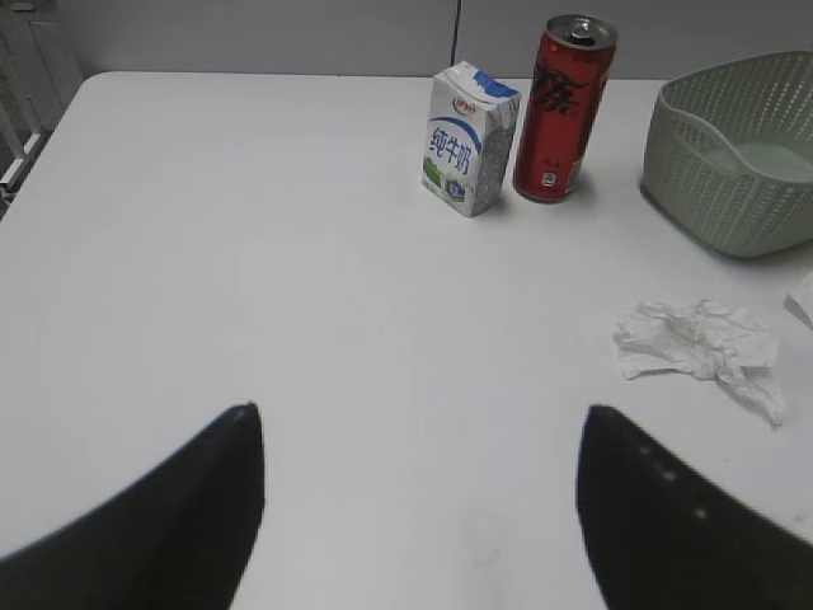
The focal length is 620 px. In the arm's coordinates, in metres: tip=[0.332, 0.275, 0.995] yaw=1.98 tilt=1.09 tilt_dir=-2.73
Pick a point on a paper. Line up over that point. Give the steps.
Paper: pixel (706, 339)
Where the gripper would land: below the image
Error right in the image ~ 0.200 m
Error up in the image ~ 0.199 m
Image right, in the arm's axes = (cos(yaw), sin(yaw)) = (cos(1.98), sin(1.98)) = (-0.398, 0.917)
Image up, in the arm's axes = (-sin(yaw), cos(yaw)) = (-0.917, -0.398)
Move = error right * image right + error up * image up = 0.200 * (-0.398, 0.917) + 0.199 * (-0.917, -0.398) = (-0.262, 0.104) m
Goal = tip + move = (0.332, 0.275) + (-0.262, 0.104) = (0.070, 0.379) m
Distance to move = sqrt((-0.262)**2 + 0.104**2) = 0.282 m
Lined up before the move (within 0.02 m)? 0.282 >= 0.02, so no
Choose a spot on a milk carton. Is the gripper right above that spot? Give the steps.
Milk carton: pixel (473, 108)
Where the gripper would land: below the image
Error right in the image ~ 0.043 m
Error up in the image ~ 0.335 m
Image right, in the arm's axes = (cos(yaw), sin(yaw)) = (cos(1.98), sin(1.98)) = (-0.398, 0.917)
Image up, in the arm's axes = (-sin(yaw), cos(yaw)) = (-0.917, -0.398)
Move = error right * image right + error up * image up = 0.043 * (-0.398, 0.917) + 0.335 * (-0.917, -0.398) = (-0.324, -0.094) m
Goal = tip + move = (0.332, 0.275) + (-0.324, -0.094) = (0.008, 0.181) m
Distance to move = sqrt((-0.324)**2 + (-0.094)**2) = 0.337 m
Lined up (within 0.02 m)? 0.337 >= 0.02, so no
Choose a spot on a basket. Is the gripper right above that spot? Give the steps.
Basket: pixel (718, 193)
Where the gripper would land: below the image
Error right in the image ~ 0.226 m
Error up in the image ~ 0.304 m
Image right, in the arm's axes = (cos(yaw), sin(yaw)) = (cos(1.98), sin(1.98)) = (-0.398, 0.917)
Image up, in the arm's axes = (-sin(yaw), cos(yaw)) = (-0.917, -0.398)
Move = error right * image right + error up * image up = 0.226 * (-0.398, 0.917) + 0.304 * (-0.917, -0.398) = (-0.369, 0.086) m
Goal = tip + move = (0.332, 0.275) + (-0.369, 0.086) = (-0.037, 0.361) m
Distance to move = sqrt((-0.369)**2 + 0.086**2) = 0.379 m
Lined up (within 0.02 m)? 0.379 >= 0.02, so no
